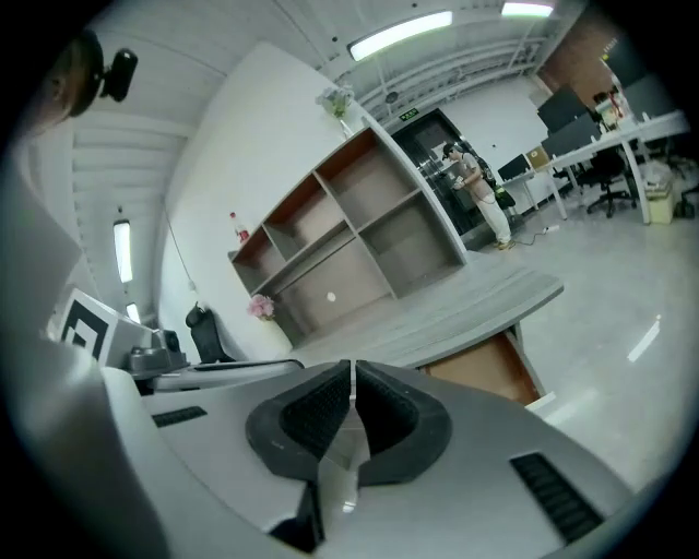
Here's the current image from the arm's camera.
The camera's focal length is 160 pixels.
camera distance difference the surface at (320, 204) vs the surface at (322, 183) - 14.6 centimeters
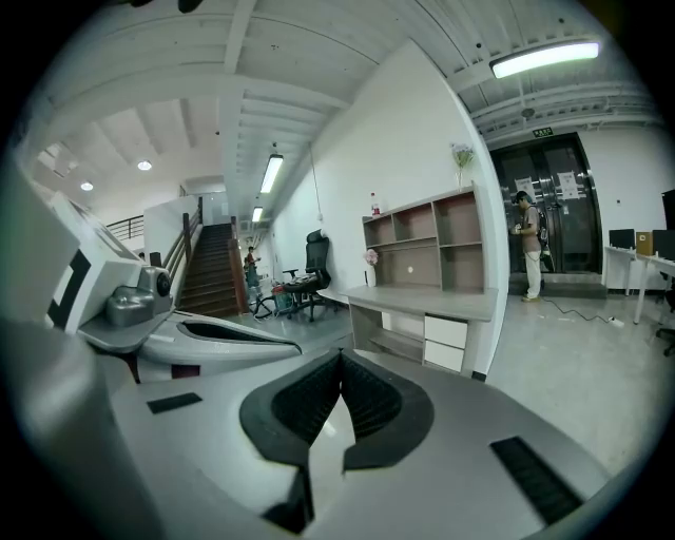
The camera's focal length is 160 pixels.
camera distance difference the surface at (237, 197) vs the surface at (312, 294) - 104.1 centimeters
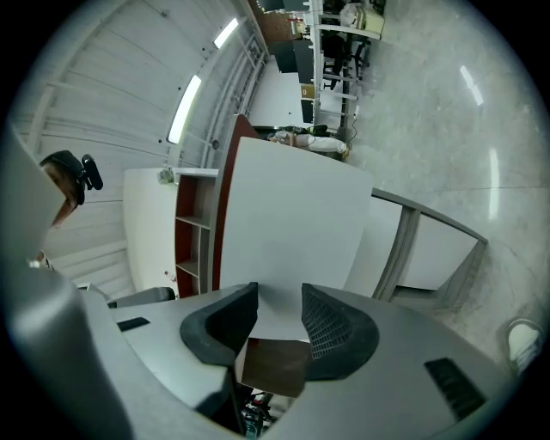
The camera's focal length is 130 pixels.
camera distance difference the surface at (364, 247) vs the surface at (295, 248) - 8.7 centimeters
